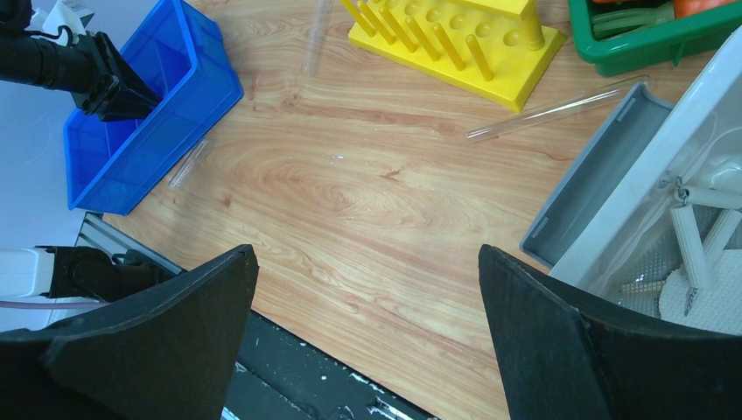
[request] Pushing a blind up over this picture from the bottom, which disappears first: the test tube at pixel [606, 95] or the small tube at pixel [681, 213]?
(a) the small tube
(b) the test tube
[reply] a
[request] Is it true that the test tube at pixel [606, 95] is anywhere but the left half of the image?
(a) yes
(b) no
[reply] a
[request] Reading the picture upward from its lower edge, which comes last, the small tube at pixel [681, 213] or the test tube at pixel [606, 95]?
(a) the small tube
(b) the test tube
[reply] b
